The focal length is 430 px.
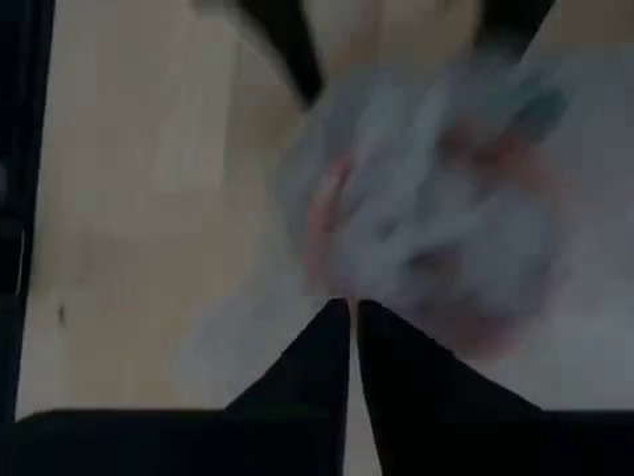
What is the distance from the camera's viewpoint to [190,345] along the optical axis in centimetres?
26.0

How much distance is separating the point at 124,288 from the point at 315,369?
23.1 cm

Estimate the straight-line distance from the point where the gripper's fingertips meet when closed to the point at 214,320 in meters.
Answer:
0.17

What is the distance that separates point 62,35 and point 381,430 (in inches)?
12.14

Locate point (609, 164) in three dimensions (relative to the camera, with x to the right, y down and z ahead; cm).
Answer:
(17.5, -4.4, 25.6)

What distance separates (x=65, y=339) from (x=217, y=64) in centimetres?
19.6

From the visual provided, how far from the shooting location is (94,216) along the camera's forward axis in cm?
26.5

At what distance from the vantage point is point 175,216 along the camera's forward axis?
264 millimetres

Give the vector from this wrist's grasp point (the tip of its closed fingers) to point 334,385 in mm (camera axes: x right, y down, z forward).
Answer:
(-6, 2, -48)

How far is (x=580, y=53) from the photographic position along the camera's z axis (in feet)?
0.85

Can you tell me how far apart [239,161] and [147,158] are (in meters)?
0.06

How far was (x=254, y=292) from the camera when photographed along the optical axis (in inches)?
10.24

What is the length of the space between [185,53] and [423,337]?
0.826ft

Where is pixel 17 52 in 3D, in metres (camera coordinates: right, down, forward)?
(-0.193, -0.120, 0.270)

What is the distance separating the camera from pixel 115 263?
0.26 meters

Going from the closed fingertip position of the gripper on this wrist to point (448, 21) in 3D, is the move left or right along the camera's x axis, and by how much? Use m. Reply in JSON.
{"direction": "right", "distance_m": 0.070}

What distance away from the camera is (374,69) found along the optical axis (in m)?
0.26

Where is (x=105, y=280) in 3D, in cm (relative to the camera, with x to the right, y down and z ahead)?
(-13.2, 2.7, 26.3)

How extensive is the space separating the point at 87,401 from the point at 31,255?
0.321 feet

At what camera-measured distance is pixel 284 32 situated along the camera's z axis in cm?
14.8

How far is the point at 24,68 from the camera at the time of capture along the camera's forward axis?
0.27m

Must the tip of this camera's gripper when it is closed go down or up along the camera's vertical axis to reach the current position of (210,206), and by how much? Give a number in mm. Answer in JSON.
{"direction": "up", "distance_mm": 38}
